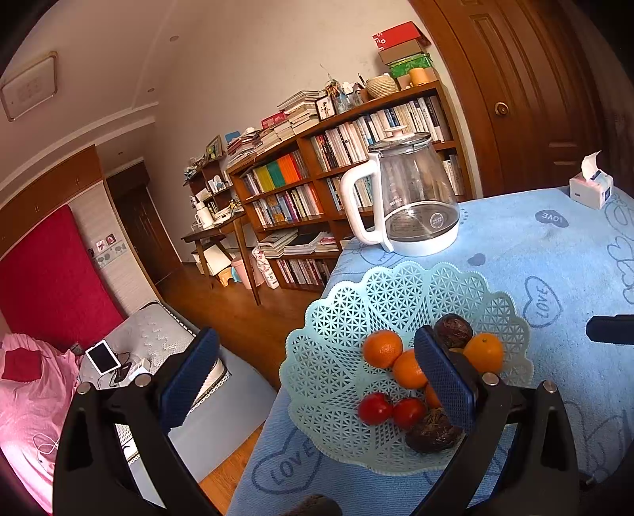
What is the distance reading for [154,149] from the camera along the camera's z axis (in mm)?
3170

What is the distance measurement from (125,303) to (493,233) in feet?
12.420

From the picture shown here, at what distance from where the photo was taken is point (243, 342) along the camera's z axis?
1.632m

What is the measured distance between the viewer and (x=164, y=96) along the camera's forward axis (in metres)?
2.229

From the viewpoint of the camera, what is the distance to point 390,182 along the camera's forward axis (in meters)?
0.348

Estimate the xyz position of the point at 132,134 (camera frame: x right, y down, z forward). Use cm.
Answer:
(-288.5, -199.1, 267.7)

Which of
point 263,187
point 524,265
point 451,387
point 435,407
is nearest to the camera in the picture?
point 451,387

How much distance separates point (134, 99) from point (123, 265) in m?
2.312

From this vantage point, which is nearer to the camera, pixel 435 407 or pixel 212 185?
pixel 435 407

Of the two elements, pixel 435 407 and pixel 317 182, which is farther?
pixel 317 182

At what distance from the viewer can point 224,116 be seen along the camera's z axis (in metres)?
1.846

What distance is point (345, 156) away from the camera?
1.225 meters

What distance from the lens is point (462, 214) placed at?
0.426 meters

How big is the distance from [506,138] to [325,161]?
1.007 m

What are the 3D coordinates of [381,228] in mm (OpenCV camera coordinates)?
(111, -53, 394)

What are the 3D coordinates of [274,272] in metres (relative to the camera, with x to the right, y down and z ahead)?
(-0.357, 0.106, 2.160)

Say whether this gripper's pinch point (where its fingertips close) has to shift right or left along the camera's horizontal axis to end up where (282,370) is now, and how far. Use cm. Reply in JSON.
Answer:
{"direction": "left", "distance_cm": 2.6}

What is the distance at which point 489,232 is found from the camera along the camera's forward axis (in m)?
0.339

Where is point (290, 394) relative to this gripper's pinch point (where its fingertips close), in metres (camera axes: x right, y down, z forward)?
(-0.019, 0.071, 0.041)

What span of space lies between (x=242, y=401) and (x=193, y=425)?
0.250 metres

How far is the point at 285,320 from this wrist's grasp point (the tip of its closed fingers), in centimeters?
164.4

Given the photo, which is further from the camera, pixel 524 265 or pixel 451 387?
pixel 524 265

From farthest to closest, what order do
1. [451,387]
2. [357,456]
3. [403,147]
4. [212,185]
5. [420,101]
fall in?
[212,185]
[420,101]
[403,147]
[357,456]
[451,387]

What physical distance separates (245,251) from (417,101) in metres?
1.647

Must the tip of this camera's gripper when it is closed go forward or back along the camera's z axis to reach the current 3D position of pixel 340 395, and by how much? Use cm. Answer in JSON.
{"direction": "forward", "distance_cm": 6.8}

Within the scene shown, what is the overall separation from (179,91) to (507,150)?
311.6cm

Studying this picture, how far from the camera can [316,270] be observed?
1.818m
